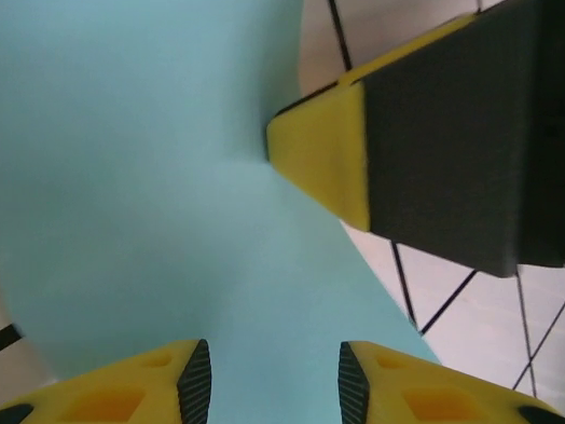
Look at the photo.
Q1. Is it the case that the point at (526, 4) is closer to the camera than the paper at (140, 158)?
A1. Yes

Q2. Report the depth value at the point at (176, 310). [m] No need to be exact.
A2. 0.11 metres

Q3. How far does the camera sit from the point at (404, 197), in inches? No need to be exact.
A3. 4 inches

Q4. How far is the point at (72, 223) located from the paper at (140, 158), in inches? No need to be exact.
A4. 1 inch

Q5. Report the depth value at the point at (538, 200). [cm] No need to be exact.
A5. 10 centimetres

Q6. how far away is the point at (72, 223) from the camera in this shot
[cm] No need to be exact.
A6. 9 centimetres

